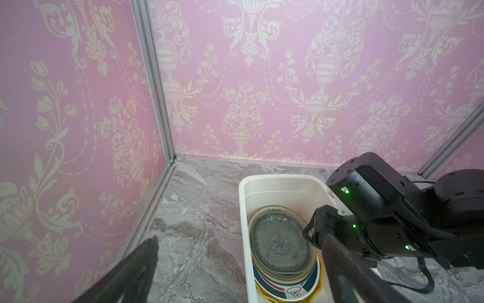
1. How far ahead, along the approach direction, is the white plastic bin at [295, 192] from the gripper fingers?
Approximately 320 millimeters
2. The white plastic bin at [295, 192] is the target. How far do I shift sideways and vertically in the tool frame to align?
Right 162 millimeters; down 234 millimeters
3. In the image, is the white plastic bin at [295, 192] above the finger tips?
Yes
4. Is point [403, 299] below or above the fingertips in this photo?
Below
